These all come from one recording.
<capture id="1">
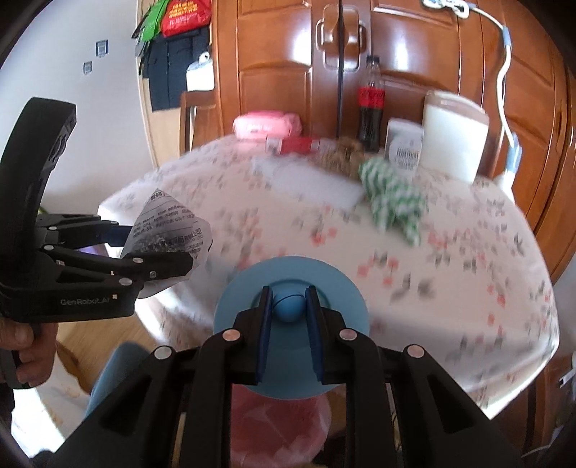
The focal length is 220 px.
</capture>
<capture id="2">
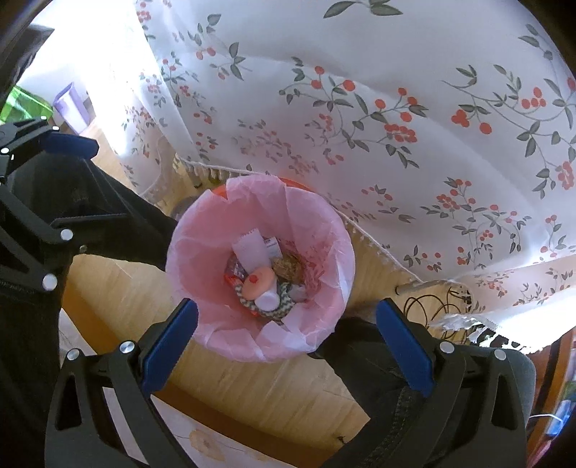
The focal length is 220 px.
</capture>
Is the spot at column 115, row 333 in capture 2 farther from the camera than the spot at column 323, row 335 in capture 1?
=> yes
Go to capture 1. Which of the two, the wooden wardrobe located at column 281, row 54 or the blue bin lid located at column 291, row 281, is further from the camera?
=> the wooden wardrobe
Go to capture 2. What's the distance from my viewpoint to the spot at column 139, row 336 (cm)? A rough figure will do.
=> 53 cm
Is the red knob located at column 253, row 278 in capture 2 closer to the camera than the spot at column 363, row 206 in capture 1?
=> no
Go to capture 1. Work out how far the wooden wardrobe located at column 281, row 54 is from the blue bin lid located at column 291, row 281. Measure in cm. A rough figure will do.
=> 63 cm
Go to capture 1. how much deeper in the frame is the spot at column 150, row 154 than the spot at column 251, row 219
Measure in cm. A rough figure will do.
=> 142 cm
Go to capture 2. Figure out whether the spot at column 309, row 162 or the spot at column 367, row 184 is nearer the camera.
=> the spot at column 367, row 184
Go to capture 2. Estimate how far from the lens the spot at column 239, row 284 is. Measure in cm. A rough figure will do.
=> 55 cm
